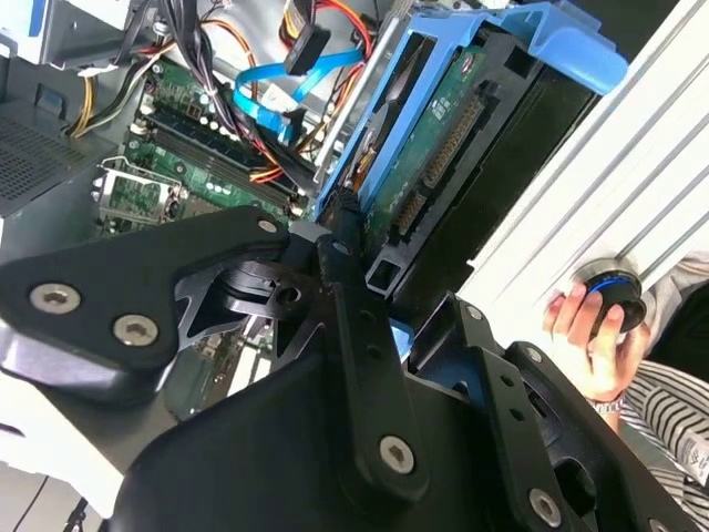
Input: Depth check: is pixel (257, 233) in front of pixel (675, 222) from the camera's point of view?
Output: Yes
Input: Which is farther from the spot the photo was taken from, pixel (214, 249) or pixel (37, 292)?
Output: pixel (214, 249)
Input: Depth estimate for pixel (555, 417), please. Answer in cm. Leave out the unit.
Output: 10.2
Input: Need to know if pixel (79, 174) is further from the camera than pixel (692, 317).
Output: No
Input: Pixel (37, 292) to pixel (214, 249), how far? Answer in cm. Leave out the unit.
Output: 3.4
